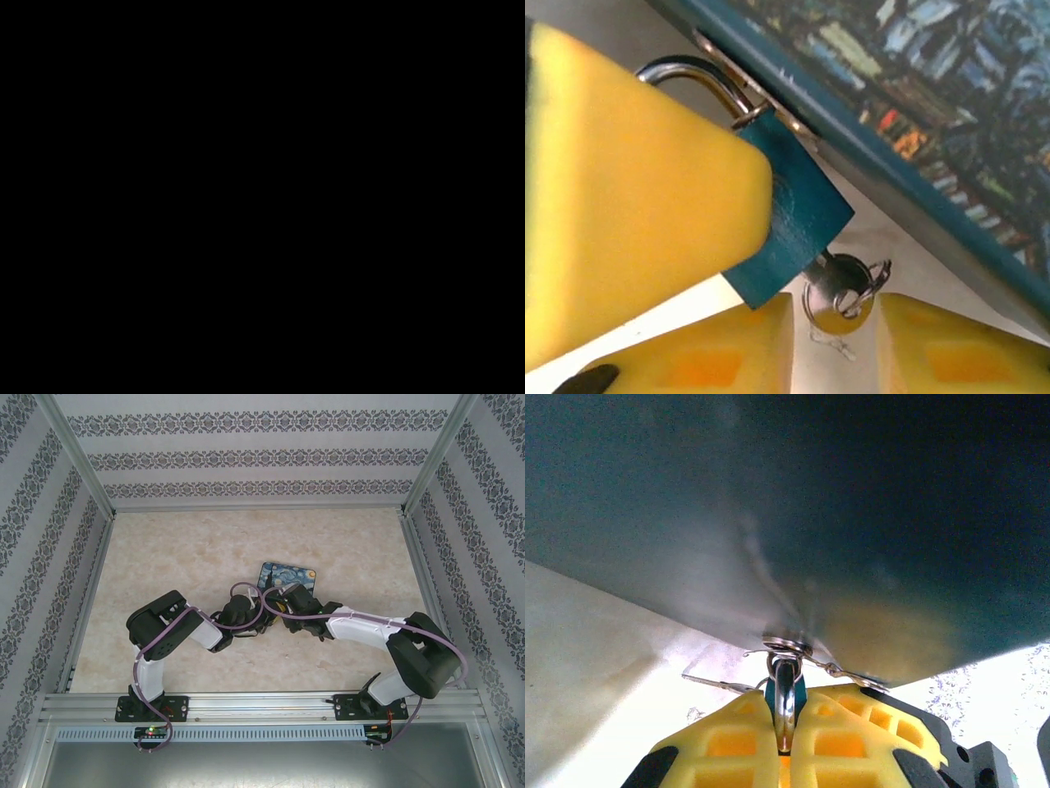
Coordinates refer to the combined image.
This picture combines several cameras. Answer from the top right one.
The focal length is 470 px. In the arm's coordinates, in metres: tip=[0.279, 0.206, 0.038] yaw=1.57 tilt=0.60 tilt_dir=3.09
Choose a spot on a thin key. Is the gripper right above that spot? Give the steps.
Thin key: pixel (839, 293)
Where the gripper would land: (836, 316)
Offset right in the image ≈ 0.001 m
Offset up in the image ≈ 0.006 m
Image right, in the arm's axes = (cos(yaw), sin(yaw)) = (cos(1.57), sin(1.57)) = (0.001, 1.000)
Image up, in the arm's axes = (-sin(yaw), cos(yaw)) = (-1.000, 0.001)
Move = offset right × image right + offset up × image up = 0.001 × (0.001, 1.000) + 0.006 × (-1.000, 0.001) = (-0.006, 0.001) m
New position = tip + move = (0.279, 0.206) + (-0.006, 0.001) = (0.273, 0.207) m
Length of the move = √((-0.006)² + 0.001²) = 0.006 m
Lined up (within 0.02 m)? 0.006 < 0.02, so yes
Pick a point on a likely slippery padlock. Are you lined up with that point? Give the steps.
Likely slippery padlock: pixel (791, 218)
Where the gripper would land: (836, 316)
Offset right in the image ≈ -0.008 m
Offset up in the image ≈ 0.020 m
Image right, in the arm's axes = (cos(yaw), sin(yaw)) = (cos(1.57), sin(1.57)) = (0.001, 1.000)
Image up, in the arm's axes = (-sin(yaw), cos(yaw)) = (-1.000, 0.001)
Move = offset right × image right + offset up × image up = -0.008 × (0.001, 1.000) + 0.020 × (-1.000, 0.001) = (-0.020, -0.008) m
New position = tip + move = (0.279, 0.206) + (-0.020, -0.008) = (0.259, 0.198) m
Length of the move = √((-0.020)² + (-0.008)²) = 0.022 m
Lined up (within 0.02 m)? 0.022 ≥ 0.02, so no
